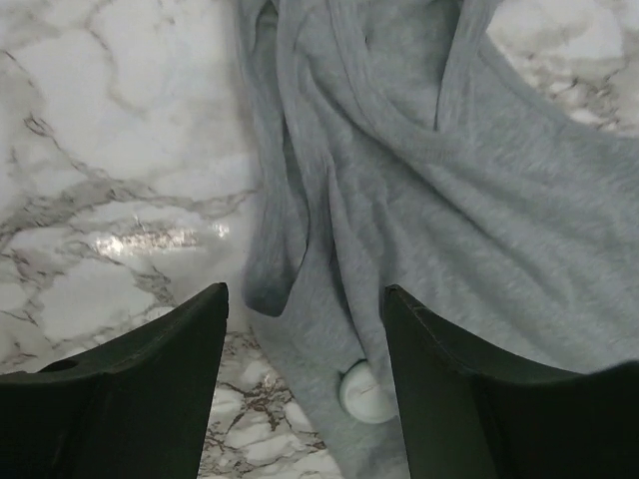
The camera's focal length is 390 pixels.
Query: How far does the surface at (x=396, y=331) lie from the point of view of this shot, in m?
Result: 0.124 m
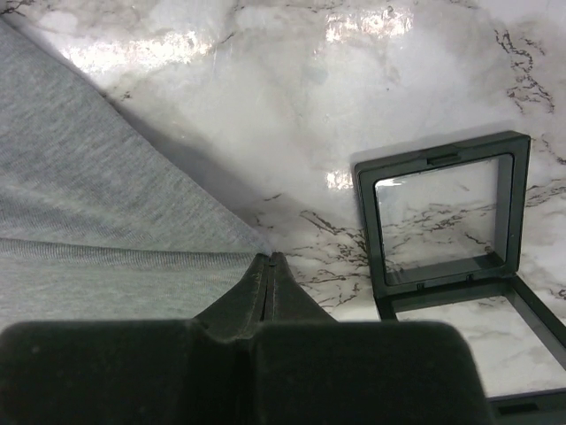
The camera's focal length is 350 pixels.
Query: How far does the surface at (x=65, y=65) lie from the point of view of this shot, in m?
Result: 0.133 m
